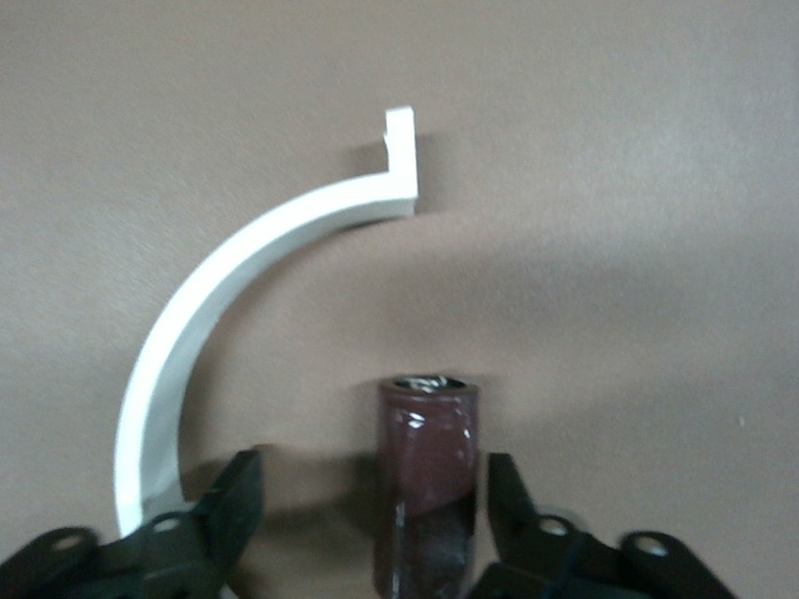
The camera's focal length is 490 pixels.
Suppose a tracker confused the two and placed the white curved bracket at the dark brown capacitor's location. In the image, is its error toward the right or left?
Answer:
right
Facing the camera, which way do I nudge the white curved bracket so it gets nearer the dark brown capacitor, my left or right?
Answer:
left
